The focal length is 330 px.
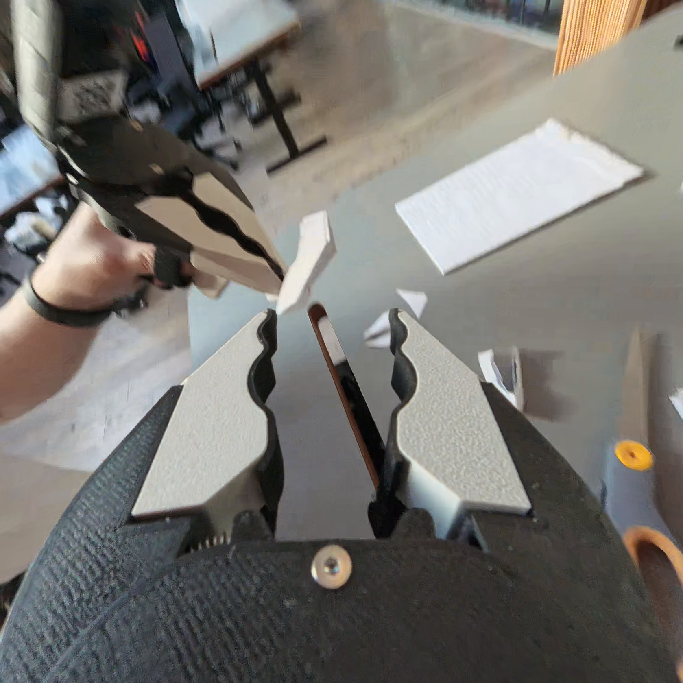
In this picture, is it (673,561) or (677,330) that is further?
(677,330)

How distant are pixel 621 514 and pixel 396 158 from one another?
237.4cm

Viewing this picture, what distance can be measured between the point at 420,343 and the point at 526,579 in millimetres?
68

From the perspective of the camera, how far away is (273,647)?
0.140 feet

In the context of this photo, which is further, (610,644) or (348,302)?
(348,302)

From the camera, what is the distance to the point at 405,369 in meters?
0.101

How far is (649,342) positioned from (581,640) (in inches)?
11.03

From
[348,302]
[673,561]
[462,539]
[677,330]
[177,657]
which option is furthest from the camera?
[348,302]

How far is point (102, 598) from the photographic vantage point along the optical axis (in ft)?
0.164

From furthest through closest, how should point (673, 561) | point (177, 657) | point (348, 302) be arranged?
point (348, 302)
point (673, 561)
point (177, 657)

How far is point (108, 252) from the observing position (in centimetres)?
22.5

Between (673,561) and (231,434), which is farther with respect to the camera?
(673,561)

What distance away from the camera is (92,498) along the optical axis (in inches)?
2.51

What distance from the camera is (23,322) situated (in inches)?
10.63

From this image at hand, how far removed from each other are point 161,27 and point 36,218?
1.760m

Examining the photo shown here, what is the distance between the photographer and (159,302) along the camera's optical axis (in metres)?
2.280

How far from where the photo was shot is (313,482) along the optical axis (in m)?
0.274

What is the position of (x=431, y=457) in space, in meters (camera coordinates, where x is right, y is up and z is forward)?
(0.020, -0.025, 0.072)

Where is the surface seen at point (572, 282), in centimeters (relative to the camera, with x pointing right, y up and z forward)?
(19.9, 5.1, 28.4)

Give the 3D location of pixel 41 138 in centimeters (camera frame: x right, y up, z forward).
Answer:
(-18.1, 12.2, 19.5)

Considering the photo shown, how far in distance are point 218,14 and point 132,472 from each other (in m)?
3.969

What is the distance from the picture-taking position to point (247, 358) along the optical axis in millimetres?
102

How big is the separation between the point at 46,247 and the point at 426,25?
141.65 inches
